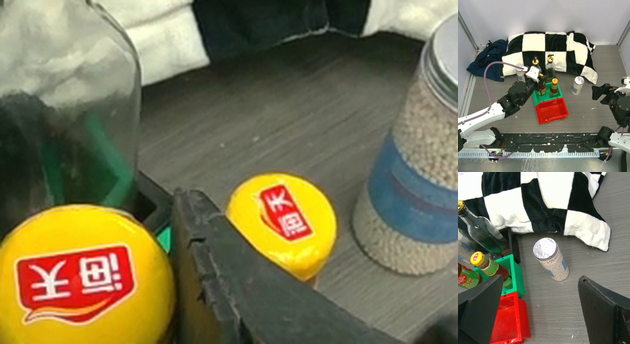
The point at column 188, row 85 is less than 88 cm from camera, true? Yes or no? yes
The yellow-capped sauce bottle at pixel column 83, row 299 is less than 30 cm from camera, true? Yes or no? yes
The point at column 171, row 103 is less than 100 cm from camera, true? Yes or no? yes
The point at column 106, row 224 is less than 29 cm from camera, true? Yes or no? yes
